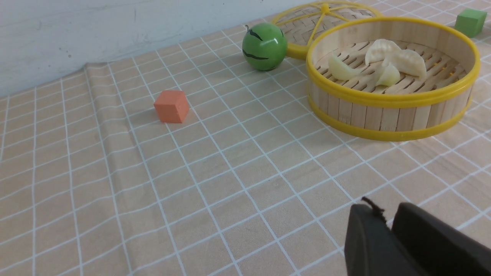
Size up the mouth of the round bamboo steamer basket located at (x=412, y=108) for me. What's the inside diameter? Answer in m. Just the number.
0.201
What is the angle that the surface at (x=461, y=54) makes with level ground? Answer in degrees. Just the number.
82
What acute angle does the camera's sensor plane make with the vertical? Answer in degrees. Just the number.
41
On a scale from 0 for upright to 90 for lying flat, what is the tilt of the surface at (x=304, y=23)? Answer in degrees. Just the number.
78
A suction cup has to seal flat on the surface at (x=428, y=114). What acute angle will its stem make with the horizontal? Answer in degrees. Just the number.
0
